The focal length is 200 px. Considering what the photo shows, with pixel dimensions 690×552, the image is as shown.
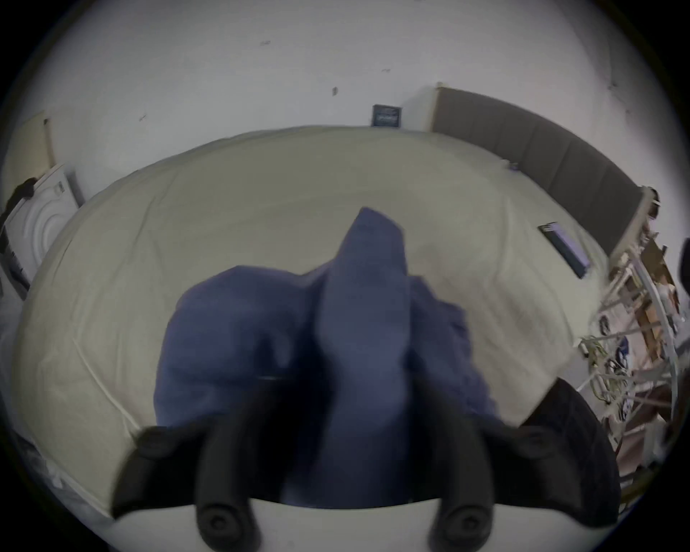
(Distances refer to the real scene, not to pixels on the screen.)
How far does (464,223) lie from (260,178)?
0.329m

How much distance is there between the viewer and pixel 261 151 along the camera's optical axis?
0.392 m

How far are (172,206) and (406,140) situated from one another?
625mm

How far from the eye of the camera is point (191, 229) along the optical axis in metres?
0.214

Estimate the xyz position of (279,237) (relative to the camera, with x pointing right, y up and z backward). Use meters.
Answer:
(-0.072, 0.042, -0.212)

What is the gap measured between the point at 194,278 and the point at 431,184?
386 millimetres

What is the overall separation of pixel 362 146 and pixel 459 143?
1.479 feet

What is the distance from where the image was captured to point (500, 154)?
23.35 inches

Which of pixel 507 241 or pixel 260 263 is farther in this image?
pixel 507 241

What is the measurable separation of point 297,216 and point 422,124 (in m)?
1.270

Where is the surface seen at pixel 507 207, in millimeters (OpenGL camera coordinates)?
(348, 149, -331)

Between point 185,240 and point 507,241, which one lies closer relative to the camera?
point 185,240

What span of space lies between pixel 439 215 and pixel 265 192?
25.6 cm

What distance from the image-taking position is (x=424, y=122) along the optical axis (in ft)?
3.183

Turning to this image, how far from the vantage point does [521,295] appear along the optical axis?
0.195m

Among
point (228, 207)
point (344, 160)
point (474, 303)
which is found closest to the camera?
point (474, 303)

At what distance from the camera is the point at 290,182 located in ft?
0.944

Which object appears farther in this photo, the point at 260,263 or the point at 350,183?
the point at 350,183

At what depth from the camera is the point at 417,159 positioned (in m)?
0.407

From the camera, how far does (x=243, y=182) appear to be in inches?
11.37

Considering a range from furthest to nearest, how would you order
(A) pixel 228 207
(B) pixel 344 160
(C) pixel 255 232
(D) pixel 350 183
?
(B) pixel 344 160 > (D) pixel 350 183 > (A) pixel 228 207 > (C) pixel 255 232

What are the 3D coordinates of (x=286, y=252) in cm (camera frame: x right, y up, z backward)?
(-5.9, 2.5, -19.9)

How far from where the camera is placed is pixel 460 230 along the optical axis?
25.2 centimetres
